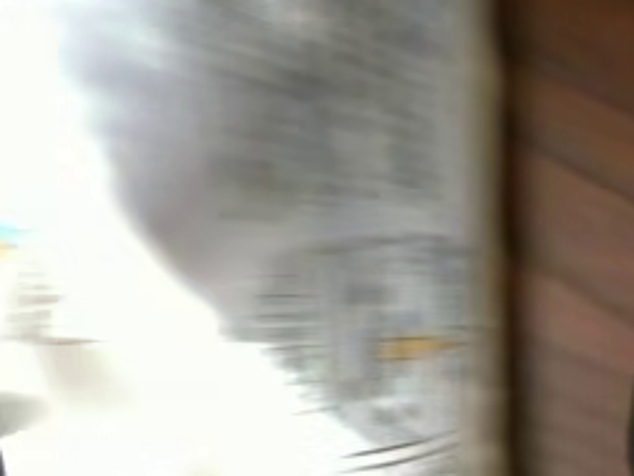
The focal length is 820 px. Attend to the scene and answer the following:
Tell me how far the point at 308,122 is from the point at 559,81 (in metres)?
0.041

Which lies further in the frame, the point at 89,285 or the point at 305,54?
the point at 89,285

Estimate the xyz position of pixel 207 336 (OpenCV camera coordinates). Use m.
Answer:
(-0.021, 0.018, 0.155)

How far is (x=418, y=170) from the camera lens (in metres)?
0.137

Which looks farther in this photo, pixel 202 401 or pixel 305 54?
pixel 202 401

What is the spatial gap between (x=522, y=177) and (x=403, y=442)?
54 mm

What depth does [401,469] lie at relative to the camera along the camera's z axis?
156 millimetres

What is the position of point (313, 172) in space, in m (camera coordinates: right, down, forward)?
(-0.001, -0.011, 0.140)

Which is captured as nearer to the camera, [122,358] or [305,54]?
[305,54]

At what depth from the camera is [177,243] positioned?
0.150 m

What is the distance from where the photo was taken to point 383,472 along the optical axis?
0.515ft

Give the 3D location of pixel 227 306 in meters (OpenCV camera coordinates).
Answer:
(-0.017, 0.012, 0.152)

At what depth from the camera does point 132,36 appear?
13.8cm

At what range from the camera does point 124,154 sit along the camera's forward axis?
146 millimetres

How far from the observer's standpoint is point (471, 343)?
0.147 meters

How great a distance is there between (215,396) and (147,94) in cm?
5.9

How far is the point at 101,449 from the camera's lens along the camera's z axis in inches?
6.69

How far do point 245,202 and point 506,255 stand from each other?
1.81 inches

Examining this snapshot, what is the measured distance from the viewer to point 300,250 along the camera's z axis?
0.478 feet

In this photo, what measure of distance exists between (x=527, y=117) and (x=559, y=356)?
43mm
